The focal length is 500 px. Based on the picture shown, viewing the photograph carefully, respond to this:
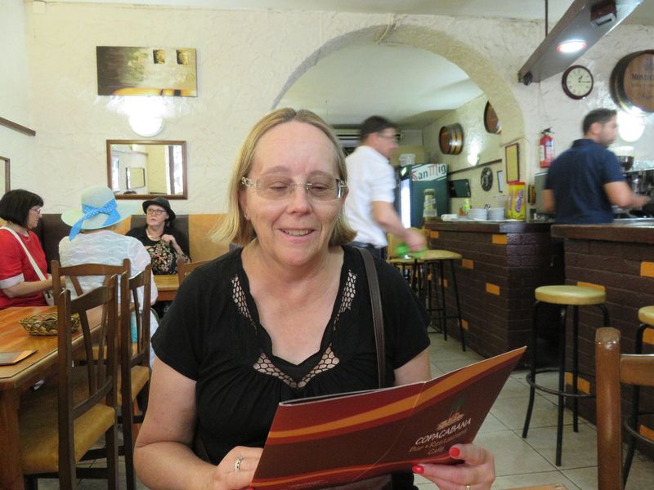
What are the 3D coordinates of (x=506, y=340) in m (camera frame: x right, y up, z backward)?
(1.49, -0.80, -4.14)

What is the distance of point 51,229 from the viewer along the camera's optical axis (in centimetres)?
492

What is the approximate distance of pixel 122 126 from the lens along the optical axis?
5.02 m

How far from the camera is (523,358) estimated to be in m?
4.23

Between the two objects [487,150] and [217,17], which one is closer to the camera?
[217,17]

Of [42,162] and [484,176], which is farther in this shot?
[484,176]

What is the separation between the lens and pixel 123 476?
2.64m

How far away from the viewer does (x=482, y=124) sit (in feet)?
28.6

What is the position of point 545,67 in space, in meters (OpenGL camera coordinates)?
(2.23, 1.81, -5.09)

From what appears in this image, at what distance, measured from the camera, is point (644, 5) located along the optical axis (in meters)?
5.16

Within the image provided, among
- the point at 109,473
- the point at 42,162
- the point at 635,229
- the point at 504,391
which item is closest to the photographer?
the point at 109,473

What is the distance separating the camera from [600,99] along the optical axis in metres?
5.62

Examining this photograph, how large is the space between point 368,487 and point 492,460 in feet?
0.79

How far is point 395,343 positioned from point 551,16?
5606 millimetres

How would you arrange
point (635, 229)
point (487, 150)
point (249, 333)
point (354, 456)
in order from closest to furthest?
point (354, 456) < point (249, 333) < point (635, 229) < point (487, 150)

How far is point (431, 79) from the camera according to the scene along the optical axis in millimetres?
7914

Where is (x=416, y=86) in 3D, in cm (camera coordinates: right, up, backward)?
(150, 265, -835)

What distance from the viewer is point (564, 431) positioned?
3.04m

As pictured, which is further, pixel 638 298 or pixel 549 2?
pixel 549 2

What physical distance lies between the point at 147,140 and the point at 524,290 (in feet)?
12.6

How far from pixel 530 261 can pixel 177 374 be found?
3.59m

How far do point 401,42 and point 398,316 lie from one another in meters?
5.19

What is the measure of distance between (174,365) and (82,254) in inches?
83.6
